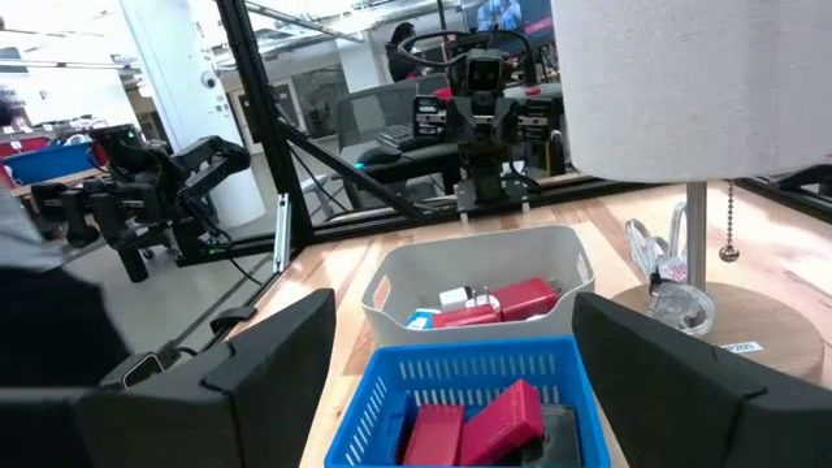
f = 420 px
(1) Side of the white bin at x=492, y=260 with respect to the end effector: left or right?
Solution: Right for the white bin at x=492, y=260.
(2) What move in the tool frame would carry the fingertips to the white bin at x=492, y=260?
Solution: The gripper should go 7.0 cm right, 12.9 cm down and 32.0 cm forward.
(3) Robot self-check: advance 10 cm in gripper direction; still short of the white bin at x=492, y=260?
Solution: yes
